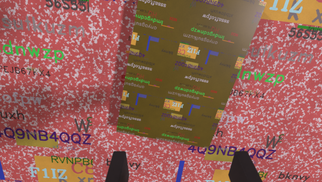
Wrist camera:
Prompt: Which one is less deep in the scene, the point at (x=86, y=180) or the point at (x=137, y=25)? Answer in a sentence.
Response: Between the point at (x=137, y=25) and the point at (x=86, y=180), the nearer to the camera turns out to be the point at (x=137, y=25).

Prompt: What is the distance between the point at (x=299, y=3) and the book at (x=184, y=67), measured point to point? Answer in a sentence.
Response: The 3D distance between the point at (x=299, y=3) and the book at (x=184, y=67) comes to 140 mm.

Prompt: How far is the point at (x=196, y=51) from the point at (x=260, y=14)? Answer in a sentence.
Response: The estimated distance from the point at (x=260, y=14) to the point at (x=196, y=51) is 71 mm.

Prompt: Distance from the point at (x=109, y=39) to the point at (x=86, y=180)? Answer in a sentence.
Response: The estimated distance from the point at (x=109, y=39) to the point at (x=86, y=180) is 220 mm.

Prompt: What is the depth value of the book at (x=184, y=67)? Answer in a sentence.
Response: The distance from the camera to the book at (x=184, y=67) is 198 mm.

Prompt: Please report the distance between the lens and the point at (x=299, y=3). Answer in a sentence.
Response: The point at (x=299, y=3) is at a depth of 196 mm.

